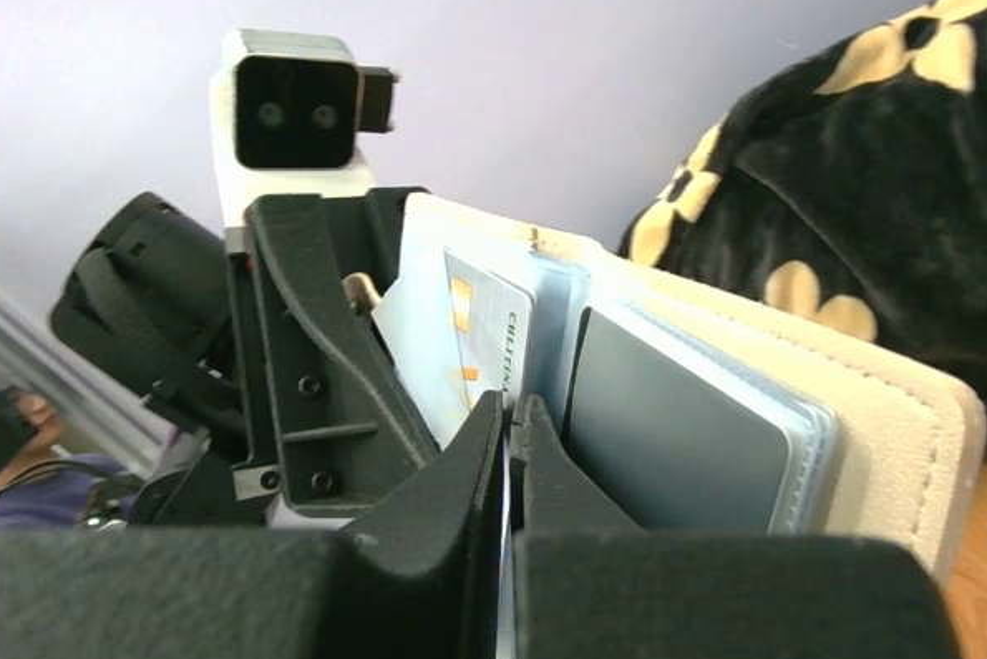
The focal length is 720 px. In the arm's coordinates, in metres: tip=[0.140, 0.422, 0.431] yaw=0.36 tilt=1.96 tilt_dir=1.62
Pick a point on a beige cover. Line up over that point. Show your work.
Beige cover: pixel (909, 412)
Where the gripper would land: (515, 414)
Error right in the image ≈ 0.059 m
Error up in the image ≈ -0.055 m
Image right, in the arm's axes = (cos(yaw), sin(yaw)) = (cos(0.36), sin(0.36)) = (0.936, 0.352)
Image up, in the arm's axes = (-sin(yaw), cos(yaw)) = (-0.352, 0.936)
Move = error right * image right + error up * image up = 0.059 * (0.936, 0.352) + (-0.055) * (-0.352, 0.936) = (0.075, -0.031) m
New position = tip + move = (0.140, 0.422) + (0.075, -0.031) = (0.215, 0.391) m
Length of the move = sqrt(0.075^2 + (-0.031)^2) = 0.081 m
Lined up to begin with (within 0.02 m)? 0.081 >= 0.02, so no
